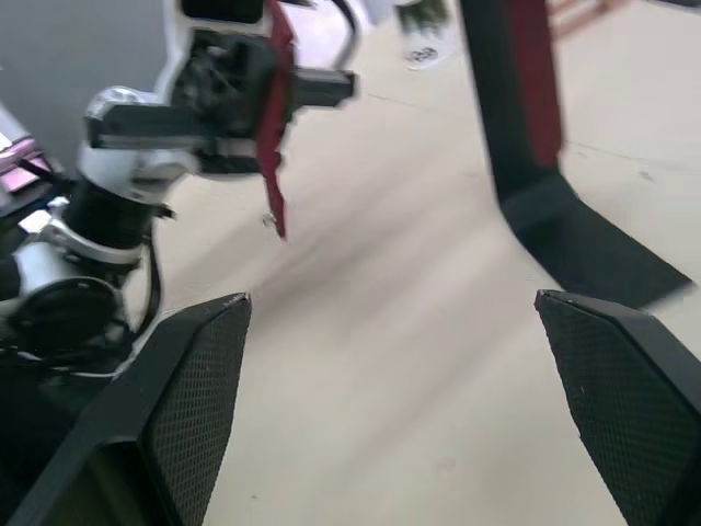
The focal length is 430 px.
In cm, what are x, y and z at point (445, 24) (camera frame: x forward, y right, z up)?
(53.0, 11.8, 29.3)

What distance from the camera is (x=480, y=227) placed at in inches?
13.04

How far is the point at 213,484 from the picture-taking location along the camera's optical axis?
0.076m

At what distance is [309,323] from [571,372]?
0.257 metres

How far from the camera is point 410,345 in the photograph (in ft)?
0.920

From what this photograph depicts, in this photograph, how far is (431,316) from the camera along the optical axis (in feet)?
0.953

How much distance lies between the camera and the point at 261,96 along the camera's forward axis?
17.1 cm

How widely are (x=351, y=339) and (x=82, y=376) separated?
0.660 feet

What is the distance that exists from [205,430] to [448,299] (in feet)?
0.790

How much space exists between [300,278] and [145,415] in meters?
0.319

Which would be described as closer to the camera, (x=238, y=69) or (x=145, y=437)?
(x=145, y=437)

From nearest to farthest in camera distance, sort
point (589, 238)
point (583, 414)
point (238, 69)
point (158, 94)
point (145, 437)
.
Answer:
point (145, 437), point (583, 414), point (238, 69), point (158, 94), point (589, 238)

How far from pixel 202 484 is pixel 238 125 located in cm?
14.2

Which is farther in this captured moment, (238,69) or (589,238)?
(589,238)

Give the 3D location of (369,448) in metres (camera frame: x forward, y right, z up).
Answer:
(0.245, 0.011, -0.107)

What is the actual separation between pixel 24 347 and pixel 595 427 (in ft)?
1.134

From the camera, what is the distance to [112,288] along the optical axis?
0.312 m

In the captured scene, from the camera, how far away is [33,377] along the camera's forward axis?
11.71 inches

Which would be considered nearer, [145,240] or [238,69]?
[238,69]

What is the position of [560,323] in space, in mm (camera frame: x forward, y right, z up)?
(92, 45, -14)

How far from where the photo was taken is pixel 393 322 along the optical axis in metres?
0.299

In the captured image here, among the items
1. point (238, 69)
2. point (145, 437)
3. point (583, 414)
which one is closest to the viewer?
point (145, 437)

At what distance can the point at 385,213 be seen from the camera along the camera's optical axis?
15.41 inches
